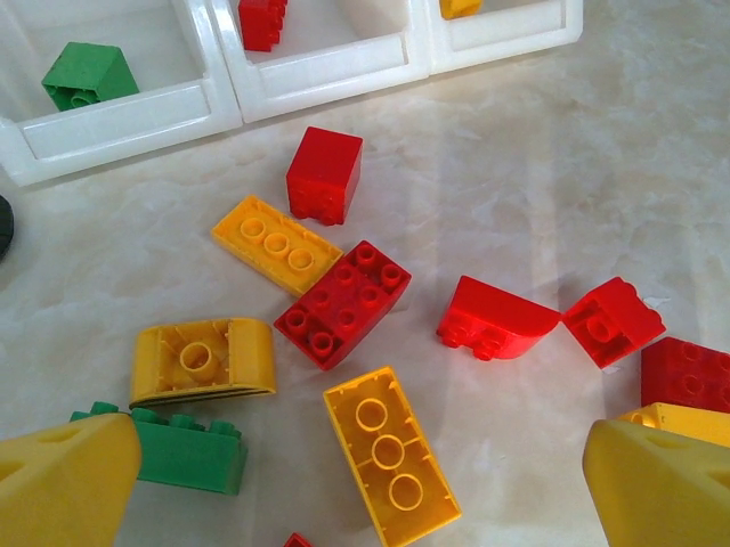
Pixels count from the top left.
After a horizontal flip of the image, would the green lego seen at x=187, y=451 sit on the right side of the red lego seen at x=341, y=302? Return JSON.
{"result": "yes"}
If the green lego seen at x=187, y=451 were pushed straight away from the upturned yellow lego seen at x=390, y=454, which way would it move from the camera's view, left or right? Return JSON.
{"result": "left"}
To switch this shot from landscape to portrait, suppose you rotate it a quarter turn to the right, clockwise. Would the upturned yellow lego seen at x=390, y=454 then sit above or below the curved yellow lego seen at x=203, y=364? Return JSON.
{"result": "below"}
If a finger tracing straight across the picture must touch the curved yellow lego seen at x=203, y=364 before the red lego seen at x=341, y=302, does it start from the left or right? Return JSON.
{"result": "left"}
